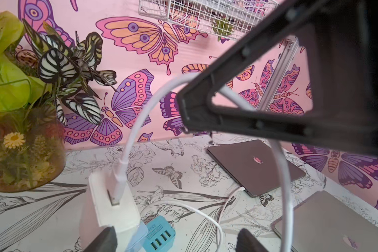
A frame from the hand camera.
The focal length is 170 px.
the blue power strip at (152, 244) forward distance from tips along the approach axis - 0.12 m
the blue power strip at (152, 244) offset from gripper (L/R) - 0.04 m to the left
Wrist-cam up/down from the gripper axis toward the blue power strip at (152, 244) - down
